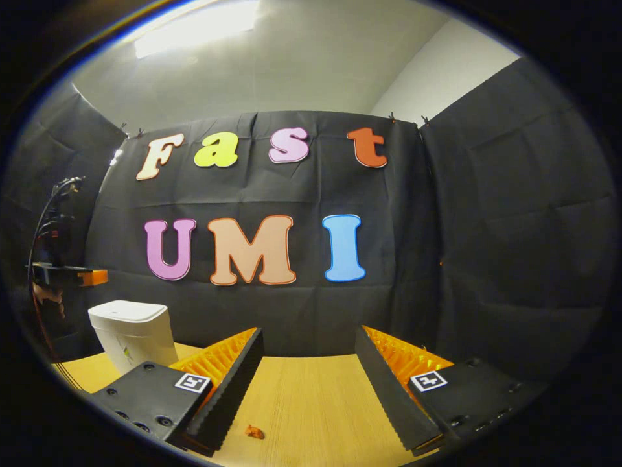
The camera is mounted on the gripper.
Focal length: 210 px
Camera distance of pixel [380, 111] (inches)? Answer: 77.7 inches
What's the z-distance of pixel [214, 197] from the camera (inches)? Answer: 33.4 inches
Tell me which of pixel [207, 183] and pixel [352, 309] is more distant from the lens. Answer: pixel [207, 183]
In this picture, how far from the camera is pixel [307, 256] (inches)? Answer: 31.2 inches
